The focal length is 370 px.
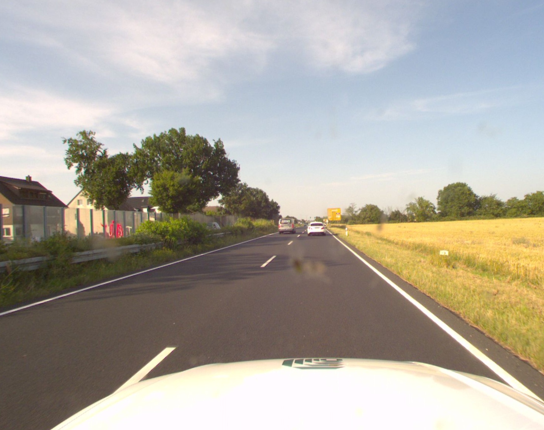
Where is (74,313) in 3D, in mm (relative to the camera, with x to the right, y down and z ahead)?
(-3352, 1667, 6666)

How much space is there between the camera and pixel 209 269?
41.0 feet

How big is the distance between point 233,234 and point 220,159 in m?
47.5

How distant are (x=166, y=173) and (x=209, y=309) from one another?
6124cm

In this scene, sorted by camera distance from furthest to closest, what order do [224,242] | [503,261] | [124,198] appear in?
[124,198], [224,242], [503,261]

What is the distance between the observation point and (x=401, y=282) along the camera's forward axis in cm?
857

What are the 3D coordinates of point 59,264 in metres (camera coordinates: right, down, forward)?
(-5.51, 1.28, 10.26)

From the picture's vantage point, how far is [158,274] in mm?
11605

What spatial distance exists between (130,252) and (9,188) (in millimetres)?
52553

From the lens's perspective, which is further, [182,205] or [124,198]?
[182,205]

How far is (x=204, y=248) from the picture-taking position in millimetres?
20679

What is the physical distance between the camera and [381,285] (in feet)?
27.3

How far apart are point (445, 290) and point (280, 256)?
944cm

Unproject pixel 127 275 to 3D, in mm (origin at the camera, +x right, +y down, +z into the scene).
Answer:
(-4127, 1739, 11117)

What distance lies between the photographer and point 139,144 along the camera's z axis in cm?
7232

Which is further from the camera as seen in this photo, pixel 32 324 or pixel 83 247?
pixel 83 247

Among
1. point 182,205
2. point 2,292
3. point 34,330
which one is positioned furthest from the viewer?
point 182,205

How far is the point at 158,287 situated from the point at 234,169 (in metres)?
68.8

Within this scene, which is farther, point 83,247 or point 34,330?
point 83,247

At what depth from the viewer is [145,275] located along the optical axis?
36.5 ft

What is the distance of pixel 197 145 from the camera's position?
2752 inches

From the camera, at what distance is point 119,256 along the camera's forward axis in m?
13.7

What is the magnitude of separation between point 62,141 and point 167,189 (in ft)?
57.2
